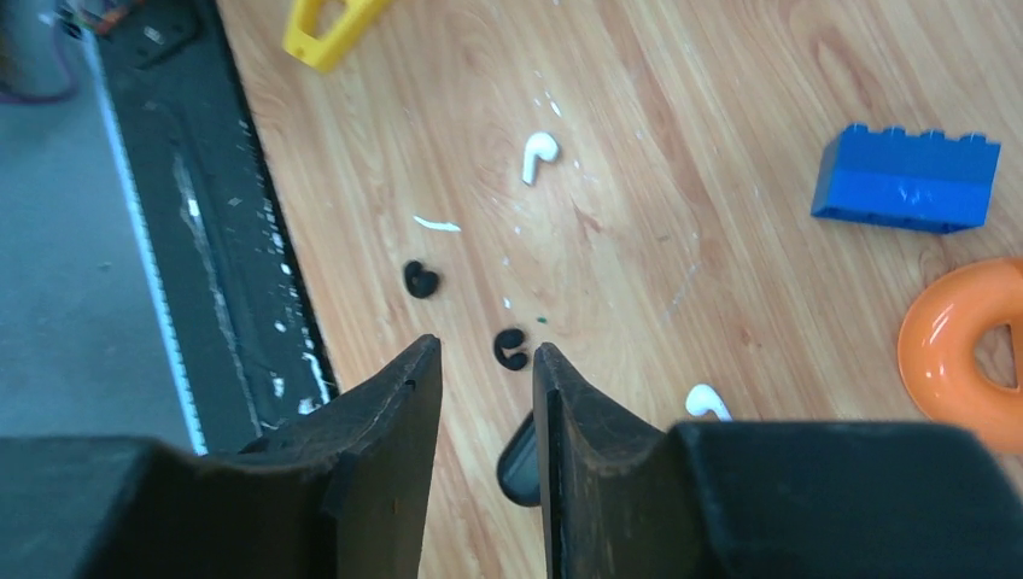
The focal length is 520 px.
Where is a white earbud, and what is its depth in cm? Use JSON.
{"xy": [542, 145], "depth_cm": 31.5}
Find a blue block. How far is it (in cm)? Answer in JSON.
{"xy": [904, 181], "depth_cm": 24.2}
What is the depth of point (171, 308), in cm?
40.9
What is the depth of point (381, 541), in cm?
8.0
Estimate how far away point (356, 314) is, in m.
0.36
